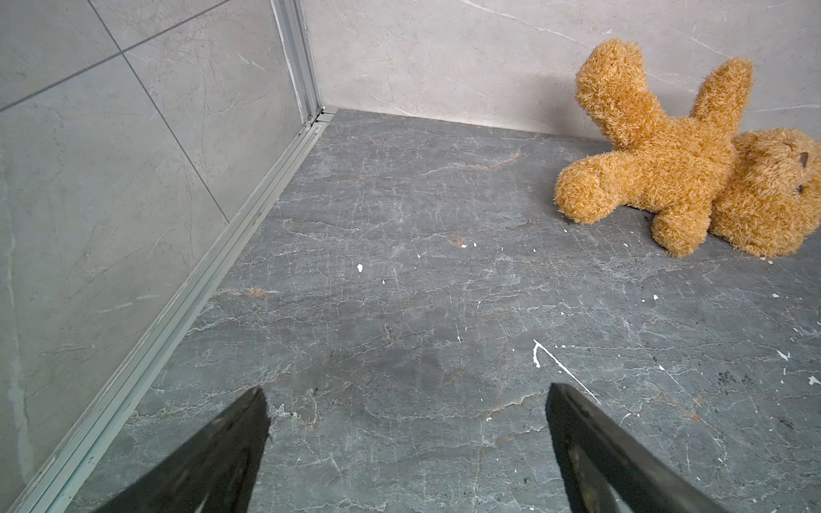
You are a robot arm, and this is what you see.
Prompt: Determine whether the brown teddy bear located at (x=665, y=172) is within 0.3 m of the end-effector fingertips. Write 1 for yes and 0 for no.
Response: 0

